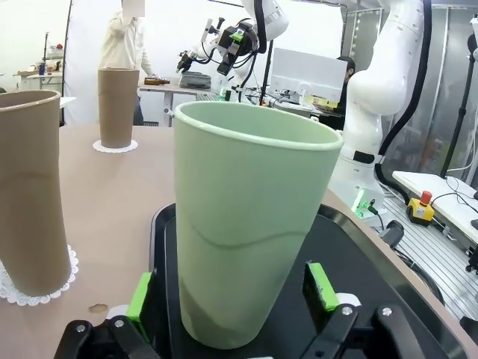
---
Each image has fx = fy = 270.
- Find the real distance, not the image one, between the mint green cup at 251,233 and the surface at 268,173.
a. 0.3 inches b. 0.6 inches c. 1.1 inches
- c
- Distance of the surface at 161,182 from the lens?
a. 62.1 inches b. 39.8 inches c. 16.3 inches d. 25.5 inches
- c
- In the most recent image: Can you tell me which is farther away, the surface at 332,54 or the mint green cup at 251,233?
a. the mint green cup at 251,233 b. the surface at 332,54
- b
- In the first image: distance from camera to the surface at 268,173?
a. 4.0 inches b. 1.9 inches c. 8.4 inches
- a
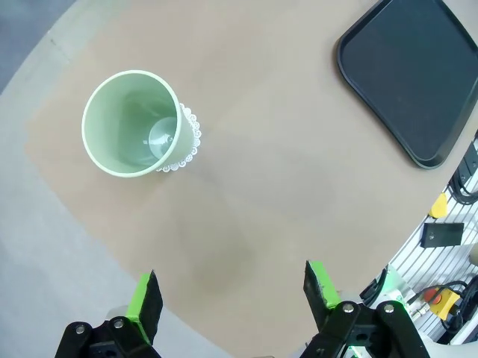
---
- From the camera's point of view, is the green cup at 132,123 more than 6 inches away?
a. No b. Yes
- b
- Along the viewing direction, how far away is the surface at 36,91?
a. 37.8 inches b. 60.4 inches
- a
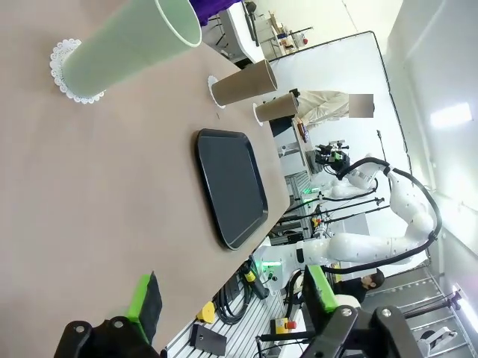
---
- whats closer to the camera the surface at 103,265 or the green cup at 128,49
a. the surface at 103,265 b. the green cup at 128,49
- b
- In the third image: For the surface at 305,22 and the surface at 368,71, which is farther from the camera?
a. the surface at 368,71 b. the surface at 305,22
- b
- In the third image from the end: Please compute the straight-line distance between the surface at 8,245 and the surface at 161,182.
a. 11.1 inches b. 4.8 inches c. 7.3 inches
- a
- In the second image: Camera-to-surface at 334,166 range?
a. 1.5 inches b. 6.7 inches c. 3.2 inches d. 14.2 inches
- d
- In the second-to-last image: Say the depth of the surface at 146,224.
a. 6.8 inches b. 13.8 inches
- b
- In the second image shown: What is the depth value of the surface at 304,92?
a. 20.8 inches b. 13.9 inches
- b
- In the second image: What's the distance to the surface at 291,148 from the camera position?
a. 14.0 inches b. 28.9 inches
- a
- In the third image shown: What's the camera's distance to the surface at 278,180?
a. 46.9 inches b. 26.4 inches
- a
